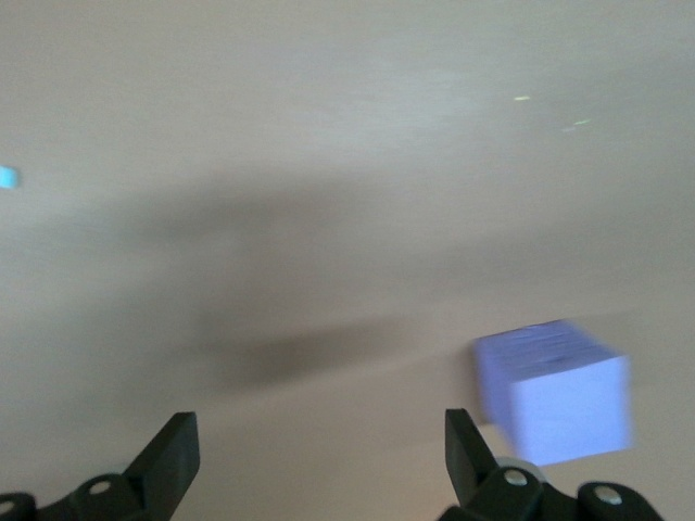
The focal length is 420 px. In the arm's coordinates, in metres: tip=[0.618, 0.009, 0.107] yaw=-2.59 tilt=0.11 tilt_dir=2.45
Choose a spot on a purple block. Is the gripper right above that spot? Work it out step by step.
Purple block: at (554, 391)
Spot straight below the gripper: (325, 316)
Offset right in the picture ~ 0.127 m
Offset up in the picture ~ -0.029 m
Picture right, in the arm's axes = (cos(yaw), sin(yaw)) = (cos(-2.59), sin(-2.59)) = (-0.852, -0.524)
Picture up, in the arm's axes = (-sin(yaw), cos(yaw)) = (0.524, -0.852)
Move = offset right * picture right + offset up * picture up = 0.127 * (-0.852, -0.524) + (-0.029) * (0.524, -0.852) = (-0.123, -0.042) m
New position = tip + move = (0.618, 0.009) + (-0.123, -0.042) = (0.495, -0.033) m
Length of the move = sqrt((-0.123)**2 + (-0.042)**2) = 0.130 m
Lined up (within 0.02 m)? 0.130 >= 0.02, so no
